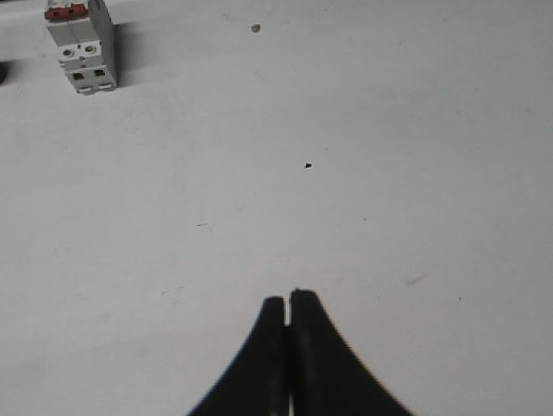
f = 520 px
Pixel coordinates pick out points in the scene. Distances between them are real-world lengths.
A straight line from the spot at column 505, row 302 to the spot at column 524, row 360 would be 38 mm long.
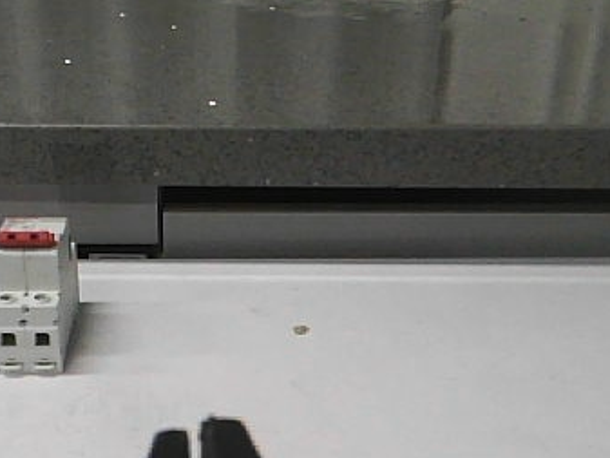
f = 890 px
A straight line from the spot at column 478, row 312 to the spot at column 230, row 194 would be 173 mm long.
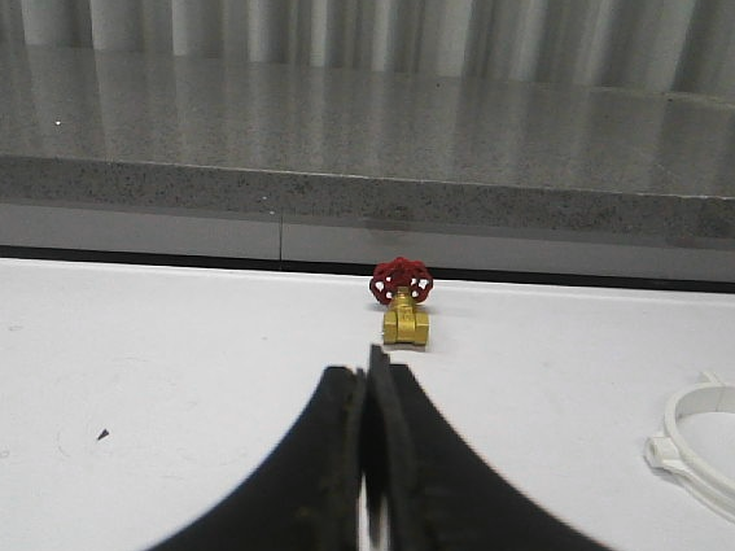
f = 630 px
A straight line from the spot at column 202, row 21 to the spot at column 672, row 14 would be 782 mm long.
